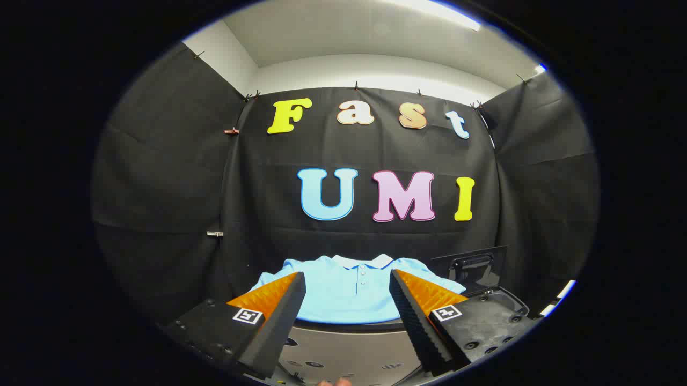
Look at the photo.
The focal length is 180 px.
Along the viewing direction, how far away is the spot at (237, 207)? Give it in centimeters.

96.1

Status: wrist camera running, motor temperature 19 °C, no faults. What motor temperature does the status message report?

19 °C

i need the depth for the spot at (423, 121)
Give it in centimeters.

101.5

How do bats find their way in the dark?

Many bats use echolocation, making high-pitched calls and listening for the echoes.

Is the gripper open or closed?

Open

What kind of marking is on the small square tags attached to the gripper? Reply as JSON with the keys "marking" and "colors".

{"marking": "square marker pattern", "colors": ["black", "white"]}

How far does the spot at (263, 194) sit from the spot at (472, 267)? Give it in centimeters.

108.1

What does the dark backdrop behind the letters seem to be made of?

It seems to be made of black fabric.

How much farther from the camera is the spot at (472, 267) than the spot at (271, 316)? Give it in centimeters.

32.8

